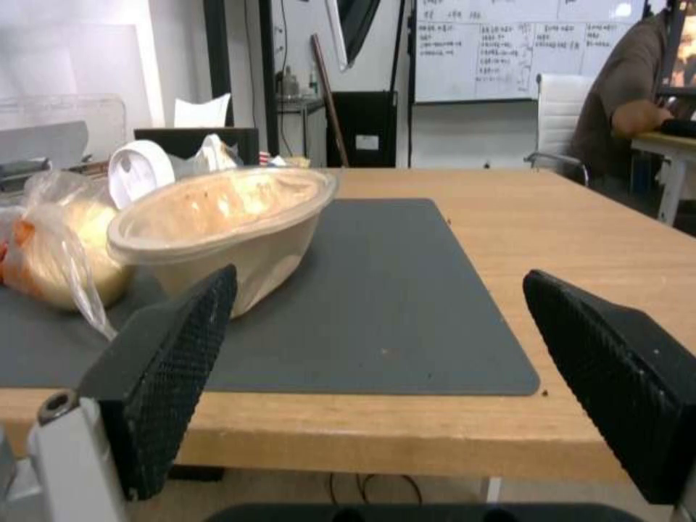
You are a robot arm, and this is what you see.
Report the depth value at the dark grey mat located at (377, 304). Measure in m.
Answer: ~0.297 metres.
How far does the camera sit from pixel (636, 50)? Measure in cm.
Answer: ~124.4 centimetres.
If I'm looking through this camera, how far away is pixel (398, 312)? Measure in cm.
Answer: ~28.5 centimetres.
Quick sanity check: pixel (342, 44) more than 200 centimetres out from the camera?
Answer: No.
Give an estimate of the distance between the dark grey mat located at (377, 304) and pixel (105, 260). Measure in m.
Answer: ~0.219 metres.
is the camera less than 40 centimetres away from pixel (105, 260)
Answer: Yes.
